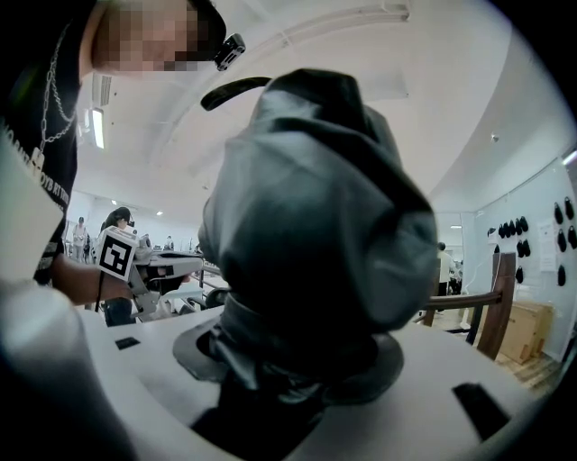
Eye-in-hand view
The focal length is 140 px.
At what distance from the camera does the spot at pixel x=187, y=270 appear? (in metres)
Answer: Close to 0.217 metres.
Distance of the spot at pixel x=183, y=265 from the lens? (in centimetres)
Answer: 21.3 centimetres from the camera.
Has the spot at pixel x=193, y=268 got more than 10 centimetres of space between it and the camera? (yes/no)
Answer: yes
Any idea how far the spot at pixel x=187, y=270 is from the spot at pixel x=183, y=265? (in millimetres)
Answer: I'd say 13 millimetres.
